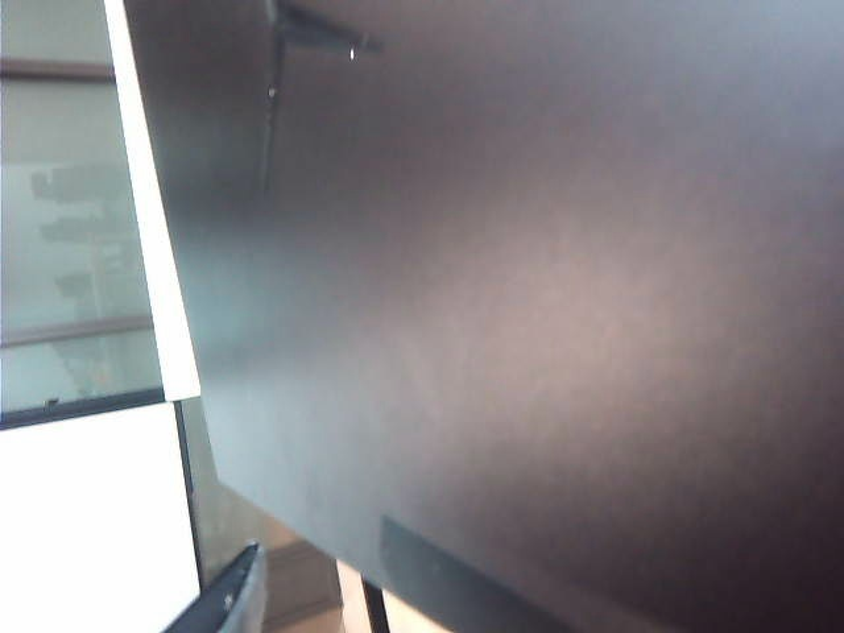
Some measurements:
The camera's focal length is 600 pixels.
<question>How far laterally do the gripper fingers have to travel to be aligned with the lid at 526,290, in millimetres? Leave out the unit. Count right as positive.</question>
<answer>+19</answer>
